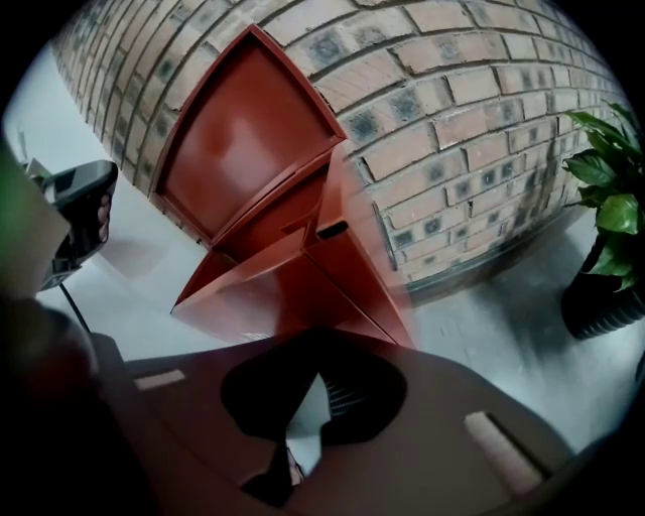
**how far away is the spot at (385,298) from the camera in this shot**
approximately 8.5 centimeters

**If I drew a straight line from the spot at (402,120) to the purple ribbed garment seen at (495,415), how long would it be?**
There isn't a purple ribbed garment in this view.

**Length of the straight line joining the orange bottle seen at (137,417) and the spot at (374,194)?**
I'd need a view that shows the orange bottle, and this one doesn't.

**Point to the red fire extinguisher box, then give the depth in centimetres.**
(301,271), 5.9 centimeters

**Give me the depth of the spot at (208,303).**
approximately 11.3 centimeters

